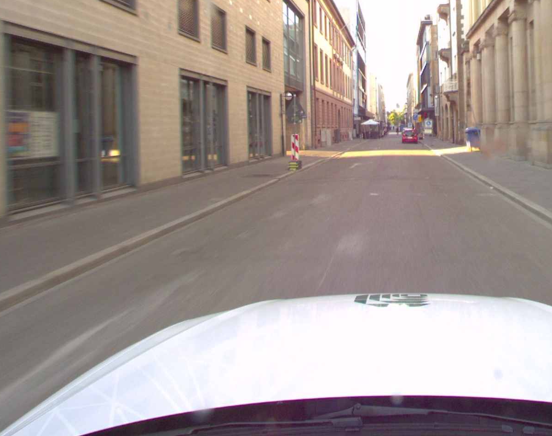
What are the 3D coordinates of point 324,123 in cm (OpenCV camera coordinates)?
(428, -810, 3916)

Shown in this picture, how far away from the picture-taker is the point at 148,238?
7820 mm

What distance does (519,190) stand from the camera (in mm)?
9458

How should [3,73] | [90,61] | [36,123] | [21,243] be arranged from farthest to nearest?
1. [90,61]
2. [36,123]
3. [3,73]
4. [21,243]

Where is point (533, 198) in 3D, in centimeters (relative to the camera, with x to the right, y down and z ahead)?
(523, -28, 832)

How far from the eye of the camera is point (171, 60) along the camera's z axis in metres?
13.3

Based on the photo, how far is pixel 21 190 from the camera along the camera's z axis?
9611mm

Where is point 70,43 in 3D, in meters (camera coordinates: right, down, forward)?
(-4.00, -3.48, 9.66)

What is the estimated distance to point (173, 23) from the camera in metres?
13.3

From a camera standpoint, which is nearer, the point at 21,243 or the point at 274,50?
the point at 21,243

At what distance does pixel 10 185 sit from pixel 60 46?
2787 millimetres

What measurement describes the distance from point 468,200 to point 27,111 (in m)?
8.50

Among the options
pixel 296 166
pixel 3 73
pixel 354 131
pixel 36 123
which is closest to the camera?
pixel 3 73

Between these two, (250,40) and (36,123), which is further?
(250,40)

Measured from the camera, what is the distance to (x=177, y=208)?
10.2m

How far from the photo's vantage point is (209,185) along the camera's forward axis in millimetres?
13840

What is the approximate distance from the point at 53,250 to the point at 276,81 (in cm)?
1839

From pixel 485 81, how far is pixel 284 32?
11.8 metres

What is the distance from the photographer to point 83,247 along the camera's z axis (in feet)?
24.6

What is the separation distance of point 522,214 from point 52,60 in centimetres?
1076

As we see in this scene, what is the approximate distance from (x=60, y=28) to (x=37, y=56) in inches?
74.6

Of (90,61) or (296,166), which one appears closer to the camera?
(90,61)

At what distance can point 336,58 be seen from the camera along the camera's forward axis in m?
45.2
